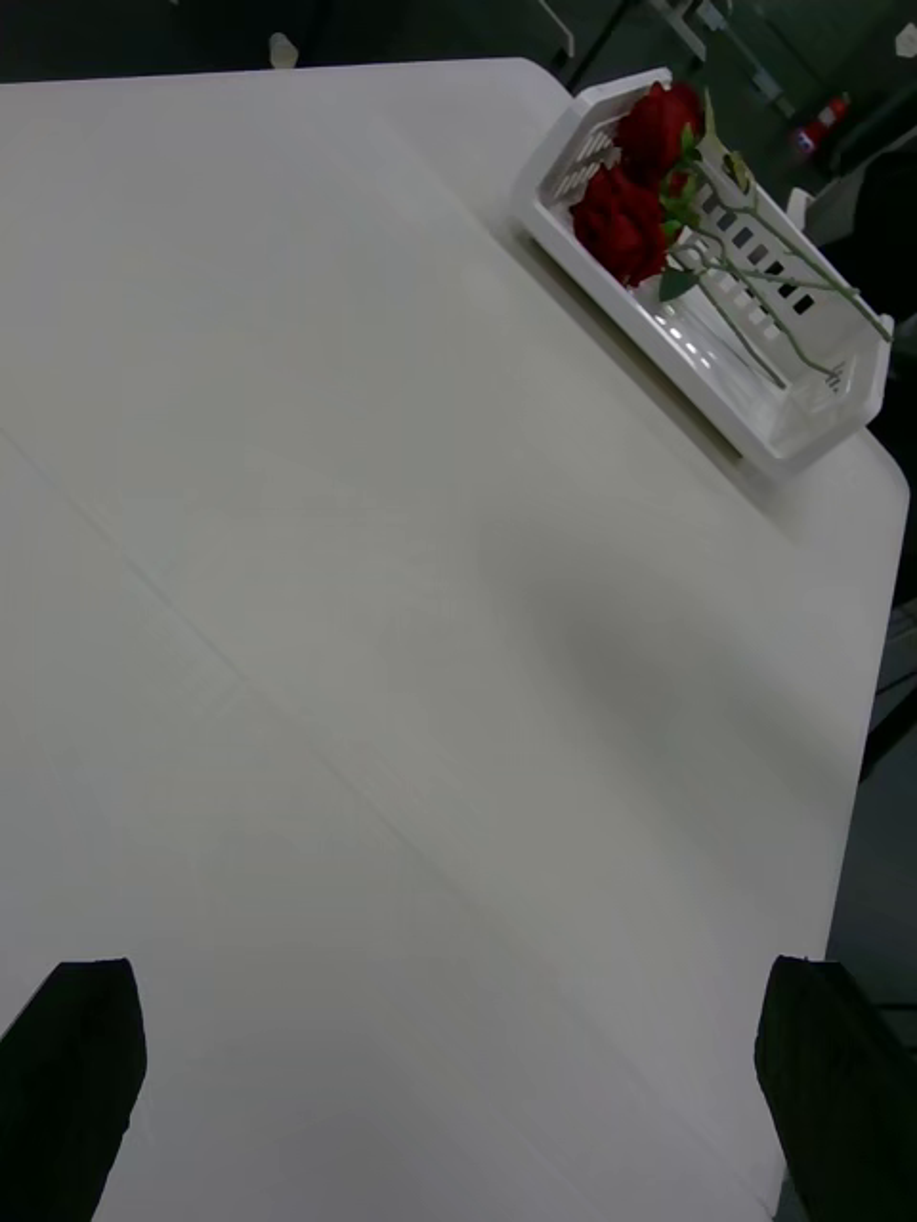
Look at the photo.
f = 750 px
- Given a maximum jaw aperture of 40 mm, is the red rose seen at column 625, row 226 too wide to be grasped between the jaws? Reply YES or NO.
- YES
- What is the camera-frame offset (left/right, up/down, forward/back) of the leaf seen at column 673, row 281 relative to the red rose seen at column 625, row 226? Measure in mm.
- 60 mm right / 21 mm down / 63 mm forward
